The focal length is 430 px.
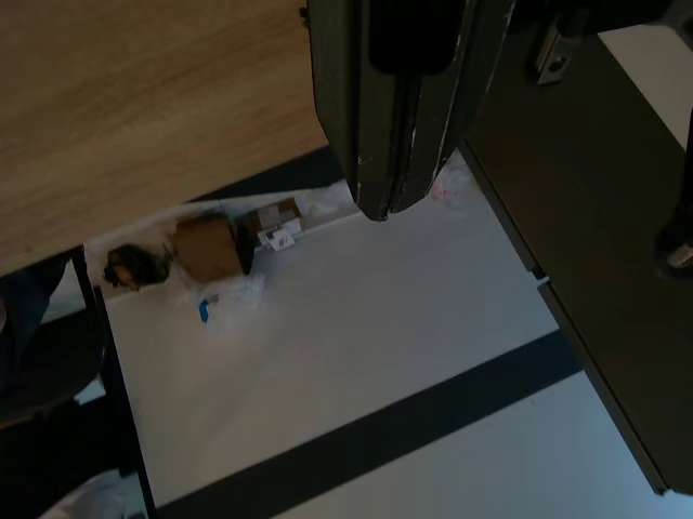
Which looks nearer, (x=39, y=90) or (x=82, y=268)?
(x=39, y=90)

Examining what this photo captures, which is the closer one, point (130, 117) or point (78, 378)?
point (130, 117)

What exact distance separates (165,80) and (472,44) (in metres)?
0.276

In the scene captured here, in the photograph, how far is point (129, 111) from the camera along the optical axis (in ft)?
0.978

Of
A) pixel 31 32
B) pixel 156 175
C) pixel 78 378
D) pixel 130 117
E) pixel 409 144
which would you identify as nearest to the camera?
pixel 409 144

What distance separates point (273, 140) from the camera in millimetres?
392

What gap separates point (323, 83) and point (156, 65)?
25.1 centimetres

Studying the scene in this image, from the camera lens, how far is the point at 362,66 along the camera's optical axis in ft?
0.215

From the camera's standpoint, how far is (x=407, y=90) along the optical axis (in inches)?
2.69

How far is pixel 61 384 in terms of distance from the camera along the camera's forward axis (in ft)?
3.105

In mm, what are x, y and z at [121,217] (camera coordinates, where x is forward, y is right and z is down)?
(411, -217, -43)

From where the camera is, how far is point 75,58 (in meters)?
0.248

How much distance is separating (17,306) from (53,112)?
64.9cm

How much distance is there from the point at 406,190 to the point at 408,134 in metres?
0.015

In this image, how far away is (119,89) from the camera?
10.95 inches

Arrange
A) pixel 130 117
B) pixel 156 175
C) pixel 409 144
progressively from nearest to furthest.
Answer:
pixel 409 144 → pixel 130 117 → pixel 156 175

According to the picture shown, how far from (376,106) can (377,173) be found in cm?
1.6

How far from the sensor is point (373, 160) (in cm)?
8.0

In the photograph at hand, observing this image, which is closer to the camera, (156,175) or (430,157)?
(430,157)

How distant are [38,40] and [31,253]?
0.246 m

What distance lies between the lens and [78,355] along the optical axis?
3.132 feet

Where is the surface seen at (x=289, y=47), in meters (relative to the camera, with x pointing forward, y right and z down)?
(0.302, -0.042, -0.150)

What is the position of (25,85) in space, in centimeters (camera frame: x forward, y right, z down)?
(25.1, -18.8, -10.2)
